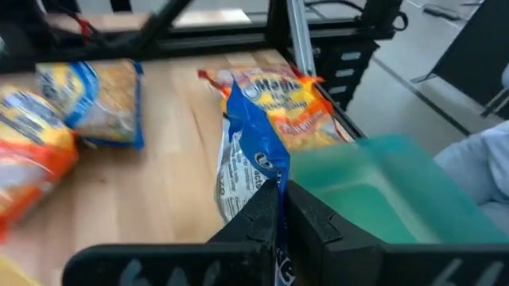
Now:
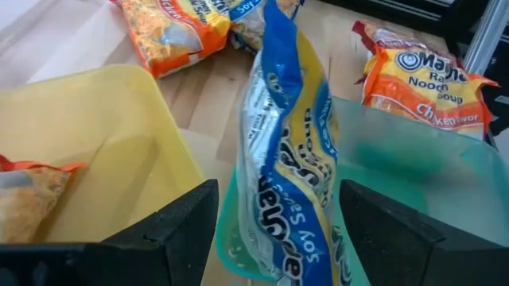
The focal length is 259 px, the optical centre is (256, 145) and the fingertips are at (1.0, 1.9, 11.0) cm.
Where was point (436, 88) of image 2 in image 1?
[281, 105]
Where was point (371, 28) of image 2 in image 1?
[212, 73]
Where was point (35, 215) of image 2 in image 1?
out of view
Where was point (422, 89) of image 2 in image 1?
[273, 111]
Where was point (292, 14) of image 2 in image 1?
[136, 90]
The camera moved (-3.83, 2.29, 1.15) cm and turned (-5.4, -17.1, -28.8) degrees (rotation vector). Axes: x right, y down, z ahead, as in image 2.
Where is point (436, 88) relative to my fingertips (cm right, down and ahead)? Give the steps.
In image 1: (281, 105)
Lens distortion: small
With the camera's turn undone = (281, 105) rotated by (5.4, 17.1, 28.8) degrees = (387, 115)
Disparity in x = 387 - 436 = -49 px
Pixels from centre = 387 - 256 = 131 px
Depth = (focal length × move right - pixels from centre × move ahead) / disparity = (259 × (-3.83) - 131 × 1.15) / (-49) = (-991.97 - 150.65) / (-49) = -1142.62 / (-49) = 23.3 cm
Right of the camera ≈ 16.4 cm
Down from the camera ≈ -5.2 cm
Offset = (right, down, depth) - fingertips = (16.4, -5.2, 23.3) - (1.0, 1.9, 11.0) = (15.4, -7.1, 12.3) cm
Between the fingers? no
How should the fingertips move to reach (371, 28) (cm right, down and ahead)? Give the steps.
In image 1: (212, 73)
Lens distortion: small
With the camera's turn undone = (212, 73) rotated by (5.4, 17.1, 28.8) degrees = (335, 52)
Disparity in x = 335 - 371 = -36 px
Pixels from centre = 335 - 256 = 79 px
Depth = (focal length × move right - pixels from centre × move ahead) / disparity = (259 × (-3.83) - 79 × 1.15) / (-36) = (-991.97 - 90.85) / (-36) = -1082.82 / (-36) = 30.1 cm
Right of the camera ≈ 13.5 cm
Down from the camera ≈ -13.8 cm
Offset = (right, down, depth) - fingertips = (13.5, -13.8, 30.1) - (1.0, 1.9, 11.0) = (12.5, -15.7, 19.1) cm
Between the fingers? no
